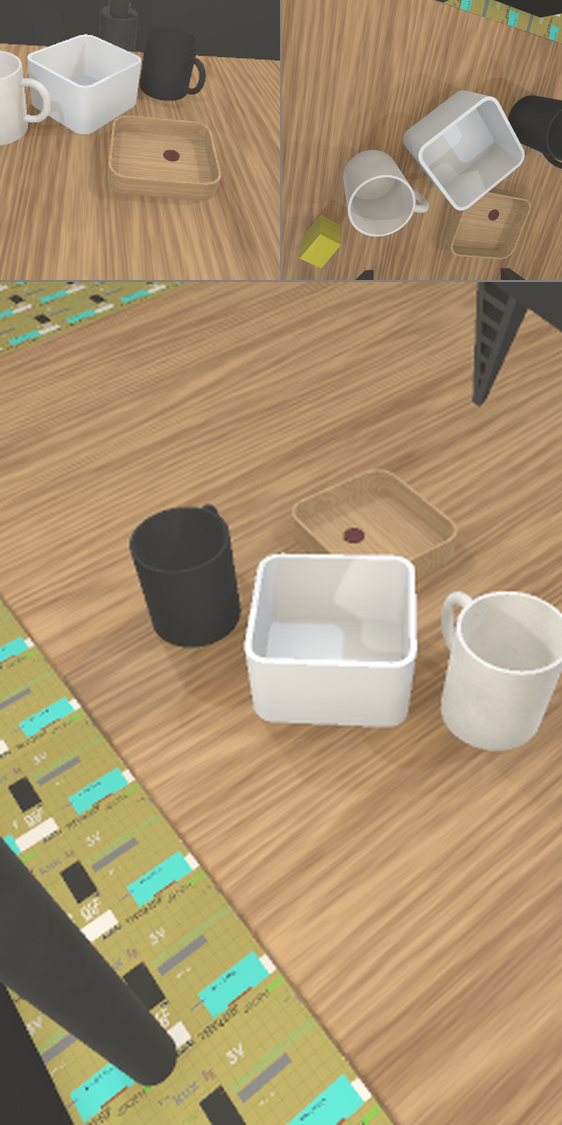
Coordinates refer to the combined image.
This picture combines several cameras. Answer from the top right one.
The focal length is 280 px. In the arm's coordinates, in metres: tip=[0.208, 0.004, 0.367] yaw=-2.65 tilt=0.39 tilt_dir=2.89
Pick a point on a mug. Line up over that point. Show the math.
Mug: pixel (379, 195)
Spot straight below the gripper: (364, 131)
Error right in the picture ≈ 0.016 m
Error up in the picture ≈ -0.103 m
Picture right, in the arm's axes = (cos(yaw), sin(yaw)) = (cos(-2.65), sin(-2.65)) = (-0.882, -0.472)
Picture up, in the arm's axes = (-sin(yaw), cos(yaw)) = (0.472, -0.882)
Move = error right * picture right + error up * picture up = 0.016 * (-0.882, -0.472) + (-0.103) * (0.472, -0.882) = (-0.063, 0.083) m
Target = tip + move = (0.208, 0.004) + (-0.063, 0.083) = (0.145, 0.087) m
Length of the move = sqrt((-0.063)^2 + 0.083^2) = 0.104 m
Lined up before the move (within 0.02 m)? 0.104 >= 0.02, so no
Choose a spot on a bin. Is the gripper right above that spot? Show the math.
Bin: pixel (465, 147)
Spot straight below the gripper: (364, 131)
Error right in the picture ≈ 0.161 m
Error up in the picture ≈ -0.038 m
Picture right, in the arm's axes = (cos(yaw), sin(yaw)) = (cos(-2.65), sin(-2.65)) = (-0.882, -0.472)
Picture up, in the arm's axes = (-sin(yaw), cos(yaw)) = (0.472, -0.882)
Move = error right * picture right + error up * picture up = 0.161 * (-0.882, -0.472) + (-0.038) * (0.472, -0.882) = (-0.160, -0.042) m
Target = tip + move = (0.208, 0.004) + (-0.160, -0.042) = (0.048, -0.038) m
Length of the move = sqrt((-0.160)^2 + (-0.042)^2) = 0.165 m
Lined up (within 0.02 m)? 0.165 >= 0.02, so no
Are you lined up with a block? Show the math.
Block: pixel (320, 241)
Spot straight below the gripper: (364, 131)
Error right in the picture ≈ -0.071 m
Error up in the picture ≈ -0.132 m
Picture right, in the arm's axes = (cos(yaw), sin(yaw)) = (cos(-2.65), sin(-2.65)) = (-0.882, -0.472)
Picture up, in the arm's axes = (-sin(yaw), cos(yaw)) = (0.472, -0.882)
Move = error right * picture right + error up * picture up = -0.071 * (-0.882, -0.472) + (-0.132) * (0.472, -0.882) = (0.000, 0.150) m
Target = tip + move = (0.208, 0.004) + (0.000, 0.150) = (0.208, 0.154) m
Length of the move = sqrt(0.000^2 + 0.150^2) = 0.150 m
Lined up (within 0.02 m)? 0.150 >= 0.02, so no
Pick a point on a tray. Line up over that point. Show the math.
Tray: pixel (486, 231)
Spot straight below the gripper: (364, 131)
Error right in the picture ≈ 0.215 m
Error up in the picture ≈ -0.209 m
Picture right, in the arm's axes = (cos(yaw), sin(yaw)) = (cos(-2.65), sin(-2.65)) = (-0.882, -0.472)
Picture up, in the arm's axes = (-sin(yaw), cos(yaw)) = (0.472, -0.882)
Move = error right * picture right + error up * picture up = 0.215 * (-0.882, -0.472) + (-0.209) * (0.472, -0.882) = (-0.288, 0.083) m
Target = tip + move = (0.208, 0.004) + (-0.288, 0.083) = (-0.080, 0.087) m
Length of the move = sqrt((-0.288)^2 + 0.083^2) = 0.300 m
Lined up before the move (within 0.02 m)? 0.300 >= 0.02, so no
